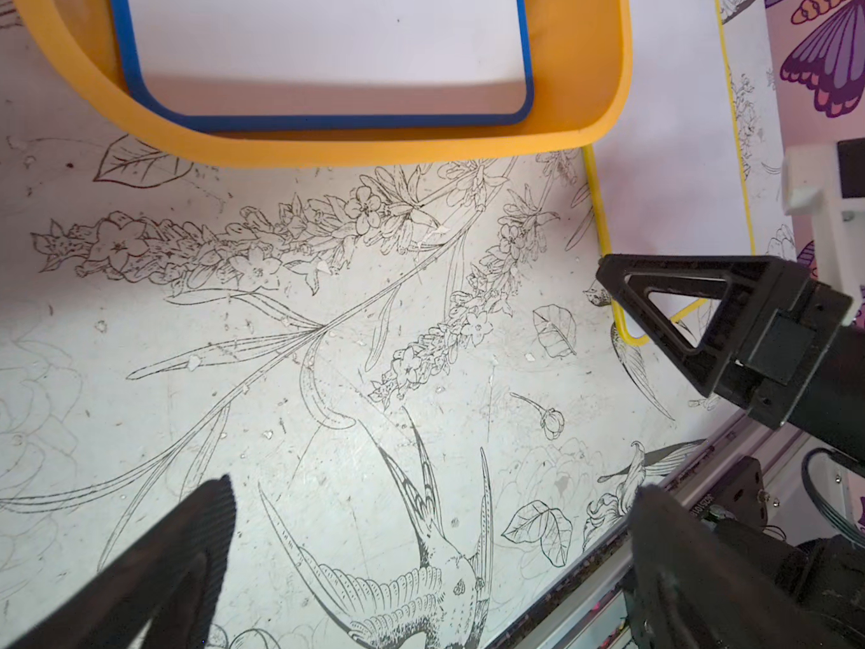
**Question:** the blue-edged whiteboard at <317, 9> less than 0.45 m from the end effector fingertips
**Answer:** Yes

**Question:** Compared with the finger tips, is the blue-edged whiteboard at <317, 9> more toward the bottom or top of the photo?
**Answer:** Top

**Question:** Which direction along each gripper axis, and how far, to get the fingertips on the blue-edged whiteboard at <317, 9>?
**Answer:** 0.057 m left, 0.098 m up and 0.176 m forward

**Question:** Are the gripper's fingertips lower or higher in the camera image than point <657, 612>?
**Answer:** Higher

